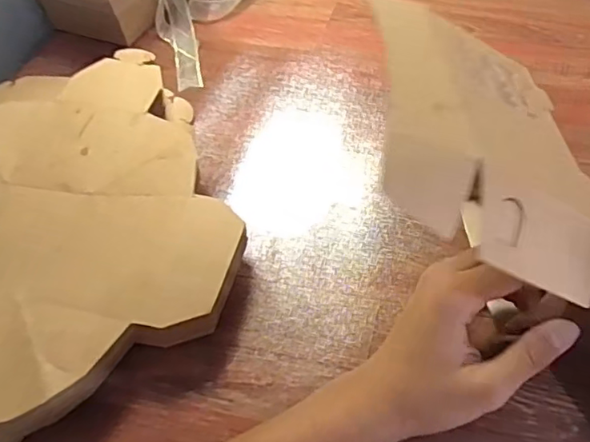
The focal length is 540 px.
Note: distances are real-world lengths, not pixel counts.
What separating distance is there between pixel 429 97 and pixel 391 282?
19.3 centimetres

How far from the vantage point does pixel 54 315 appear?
0.389 m

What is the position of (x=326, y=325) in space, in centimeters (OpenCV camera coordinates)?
(2.6, 7.0, 39.0)

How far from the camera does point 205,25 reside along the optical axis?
1.976 feet

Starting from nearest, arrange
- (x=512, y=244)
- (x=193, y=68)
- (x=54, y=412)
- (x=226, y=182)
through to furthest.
(x=512, y=244) < (x=54, y=412) < (x=226, y=182) < (x=193, y=68)

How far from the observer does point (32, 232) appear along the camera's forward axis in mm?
428

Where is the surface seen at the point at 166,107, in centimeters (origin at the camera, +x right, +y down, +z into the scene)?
(-10.9, -10.5, 51.0)

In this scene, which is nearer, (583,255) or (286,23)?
(583,255)

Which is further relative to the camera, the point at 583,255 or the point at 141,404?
the point at 141,404

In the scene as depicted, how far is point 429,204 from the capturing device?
190 mm

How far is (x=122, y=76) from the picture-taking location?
498 millimetres

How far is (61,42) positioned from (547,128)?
0.541 m

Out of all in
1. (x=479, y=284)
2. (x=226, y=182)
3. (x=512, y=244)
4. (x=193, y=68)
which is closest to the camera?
(x=512, y=244)

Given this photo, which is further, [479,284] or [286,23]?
[286,23]

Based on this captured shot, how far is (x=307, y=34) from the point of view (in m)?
0.571

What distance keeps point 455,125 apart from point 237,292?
0.780 ft

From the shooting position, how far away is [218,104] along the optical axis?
0.528m

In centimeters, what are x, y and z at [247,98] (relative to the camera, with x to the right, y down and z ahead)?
(-4.2, -12.0, 52.8)

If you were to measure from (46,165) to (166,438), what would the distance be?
22.6cm

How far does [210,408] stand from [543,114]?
0.275 metres

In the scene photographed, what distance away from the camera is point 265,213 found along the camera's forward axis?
17.56 inches

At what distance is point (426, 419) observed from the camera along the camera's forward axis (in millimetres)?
294

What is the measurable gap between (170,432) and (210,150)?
0.745ft
